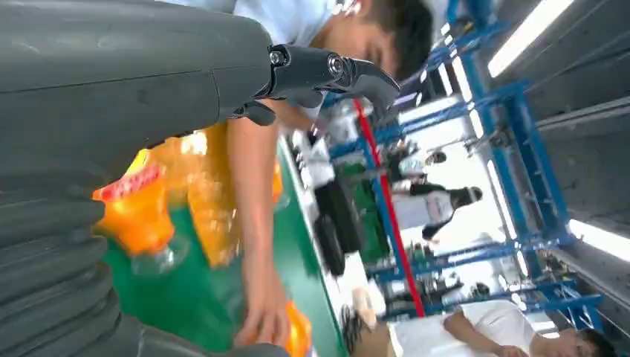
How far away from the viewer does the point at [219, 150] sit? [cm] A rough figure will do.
56 cm
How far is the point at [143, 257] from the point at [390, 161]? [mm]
2763 mm
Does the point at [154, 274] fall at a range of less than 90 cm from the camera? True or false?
True
